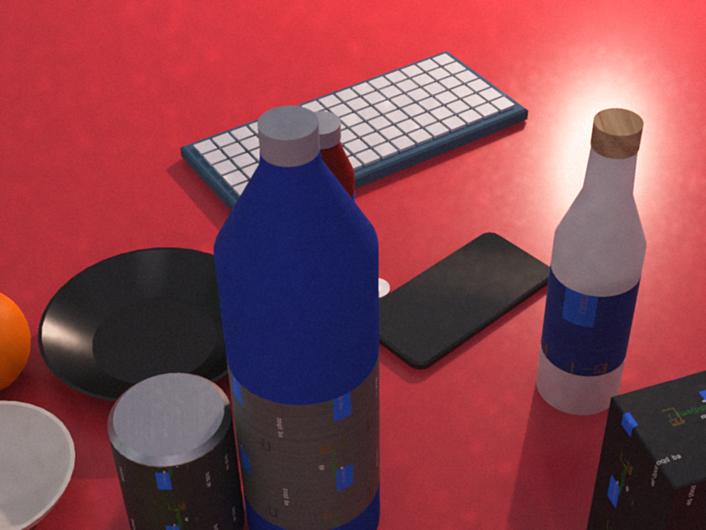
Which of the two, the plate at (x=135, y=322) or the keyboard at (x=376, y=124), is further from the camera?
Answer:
The keyboard
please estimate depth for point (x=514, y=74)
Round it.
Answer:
118 centimeters
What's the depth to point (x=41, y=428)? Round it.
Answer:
81 centimeters
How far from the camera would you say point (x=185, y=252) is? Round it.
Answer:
95 centimeters
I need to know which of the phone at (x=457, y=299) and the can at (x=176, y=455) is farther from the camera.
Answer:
The phone
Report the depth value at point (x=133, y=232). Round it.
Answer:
101 centimeters
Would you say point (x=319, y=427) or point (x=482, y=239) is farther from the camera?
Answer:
Point (x=482, y=239)
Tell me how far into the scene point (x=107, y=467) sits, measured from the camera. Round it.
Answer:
81 centimeters
